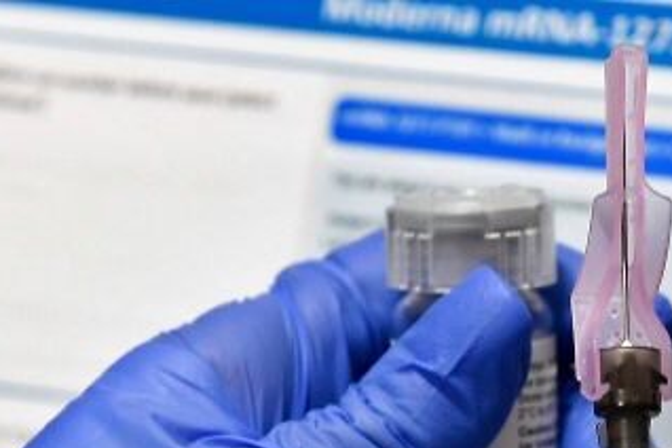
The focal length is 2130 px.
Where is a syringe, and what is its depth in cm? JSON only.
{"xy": [626, 330], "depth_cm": 30.2}
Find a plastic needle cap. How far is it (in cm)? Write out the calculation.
Location: (622, 239)
Edges: (601, 396), (630, 45)
Apparent size = sqrt((630 - 601)^2 + (396 - 45)^2) = 352 px
Real size ≈ 5.0 cm
Distance = focal length * real size / apparent size = 2130 * 5.0 / 352 = 30.3 cm
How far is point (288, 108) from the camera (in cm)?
39.5
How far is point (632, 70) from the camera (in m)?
0.289
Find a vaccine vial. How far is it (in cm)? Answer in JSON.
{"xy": [527, 267], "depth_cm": 32.3}
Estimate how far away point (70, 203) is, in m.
0.402
